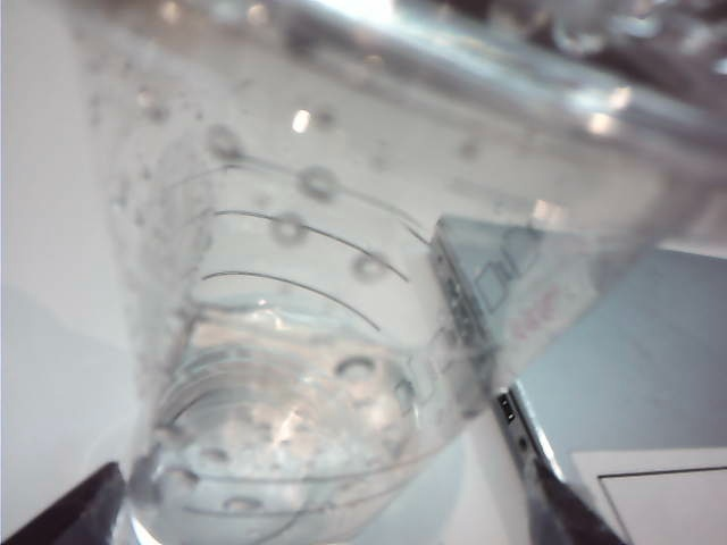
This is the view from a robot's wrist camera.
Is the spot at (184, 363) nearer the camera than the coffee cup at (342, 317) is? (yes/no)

yes

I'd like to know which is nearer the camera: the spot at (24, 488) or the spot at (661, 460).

the spot at (24, 488)

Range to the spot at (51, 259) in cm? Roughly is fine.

19 cm

